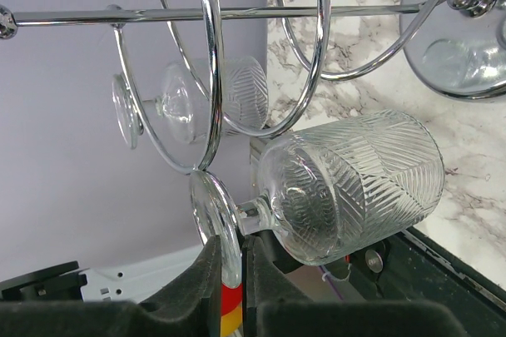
**Please say distance from gripper finger tip until the rack at (2, 24).**
about 13.7 cm

